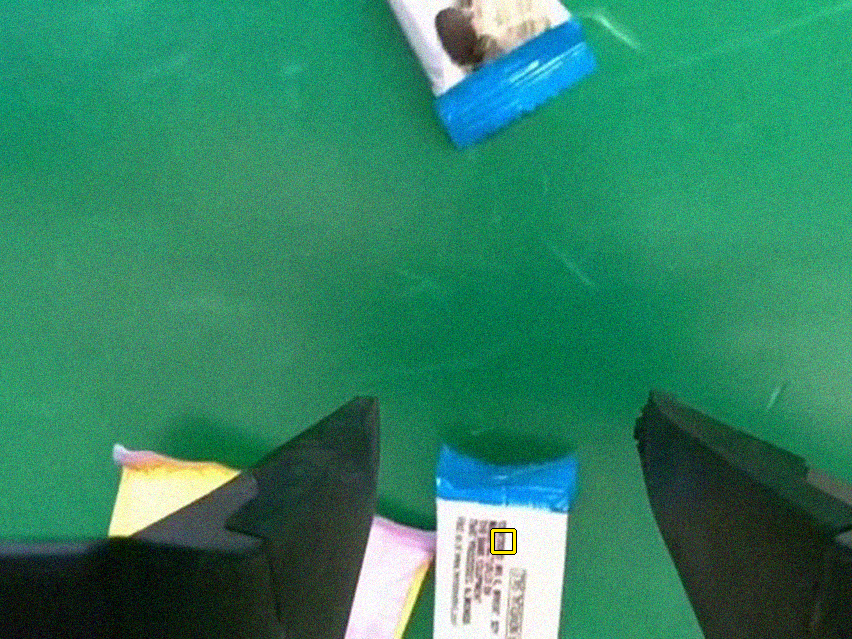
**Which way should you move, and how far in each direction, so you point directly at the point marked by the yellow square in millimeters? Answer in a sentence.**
To face the point marked by the yellow square head-on, the hand should translate 1 mm left and 38 mm down.

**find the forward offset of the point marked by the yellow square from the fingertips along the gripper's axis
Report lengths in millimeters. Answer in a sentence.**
The approach depth from the fingertips to the point marked by the yellow square is about 9 mm.

